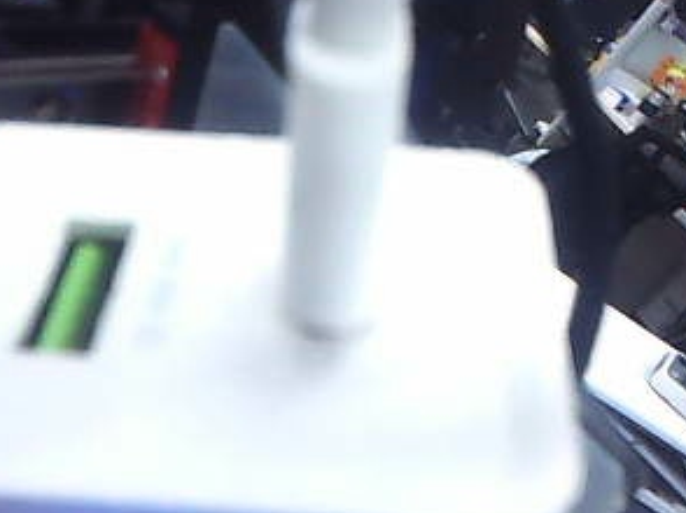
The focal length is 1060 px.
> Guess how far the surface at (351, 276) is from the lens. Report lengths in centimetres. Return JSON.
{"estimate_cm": 6.1}
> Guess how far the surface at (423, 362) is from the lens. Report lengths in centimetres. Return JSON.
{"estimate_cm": 6.1}
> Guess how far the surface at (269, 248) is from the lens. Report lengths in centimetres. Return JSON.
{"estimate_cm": 6.7}
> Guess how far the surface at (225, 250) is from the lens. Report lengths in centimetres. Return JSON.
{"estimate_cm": 6.7}
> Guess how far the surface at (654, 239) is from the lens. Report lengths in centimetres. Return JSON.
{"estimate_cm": 275.7}
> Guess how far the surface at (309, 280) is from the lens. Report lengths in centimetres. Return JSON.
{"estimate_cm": 6.1}
